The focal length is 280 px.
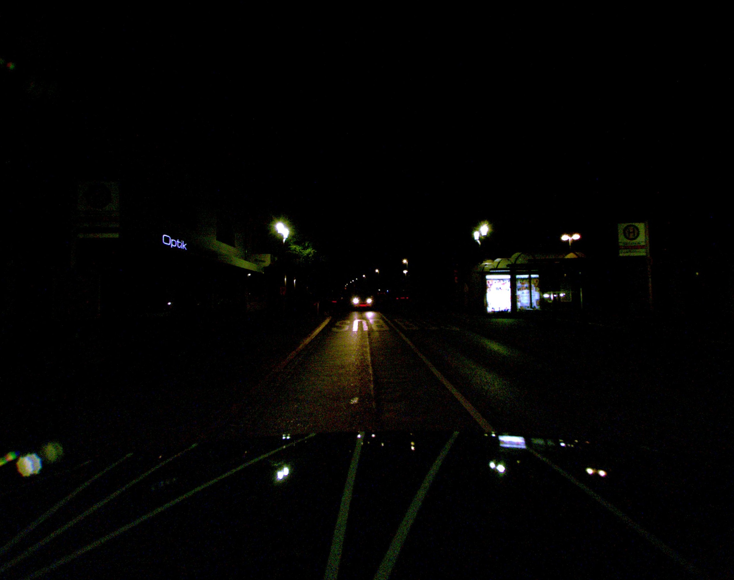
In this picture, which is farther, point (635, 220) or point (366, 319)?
point (635, 220)

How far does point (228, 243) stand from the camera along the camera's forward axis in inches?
663

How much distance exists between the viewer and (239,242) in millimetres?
17551

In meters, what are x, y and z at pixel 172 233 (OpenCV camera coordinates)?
(-7.97, -2.30, 11.31)

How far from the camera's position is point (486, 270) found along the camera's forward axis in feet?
45.4

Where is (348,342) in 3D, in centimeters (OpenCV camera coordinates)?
(-61, 169, 898)

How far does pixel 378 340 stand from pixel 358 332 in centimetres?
185

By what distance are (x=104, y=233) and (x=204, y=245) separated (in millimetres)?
9599

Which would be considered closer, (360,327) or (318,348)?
(318,348)

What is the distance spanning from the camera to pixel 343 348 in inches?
320

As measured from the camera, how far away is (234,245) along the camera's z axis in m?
16.9

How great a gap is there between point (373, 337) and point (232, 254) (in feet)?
37.2

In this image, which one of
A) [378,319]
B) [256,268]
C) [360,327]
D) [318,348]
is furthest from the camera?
[256,268]

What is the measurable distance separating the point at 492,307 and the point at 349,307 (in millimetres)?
14618

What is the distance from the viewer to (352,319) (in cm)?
1583

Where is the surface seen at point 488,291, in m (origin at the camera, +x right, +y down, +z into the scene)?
(5.99, 0.08, 13.85)

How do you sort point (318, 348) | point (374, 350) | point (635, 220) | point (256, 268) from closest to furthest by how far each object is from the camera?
point (374, 350)
point (318, 348)
point (256, 268)
point (635, 220)

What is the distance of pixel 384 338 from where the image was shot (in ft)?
31.1

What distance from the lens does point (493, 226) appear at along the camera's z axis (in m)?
43.6

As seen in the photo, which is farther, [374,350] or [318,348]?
[318,348]

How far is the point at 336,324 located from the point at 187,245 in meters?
7.06

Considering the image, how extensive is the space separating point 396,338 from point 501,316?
281 inches

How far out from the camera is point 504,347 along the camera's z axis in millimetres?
8139
